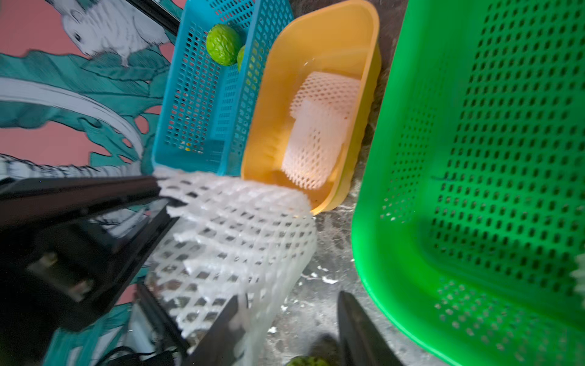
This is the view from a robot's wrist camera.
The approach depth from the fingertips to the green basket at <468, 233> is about 3.8 in.
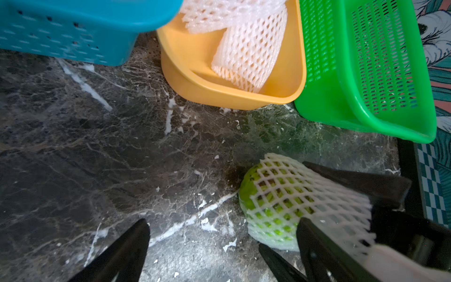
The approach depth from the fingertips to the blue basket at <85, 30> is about 1.8 in.
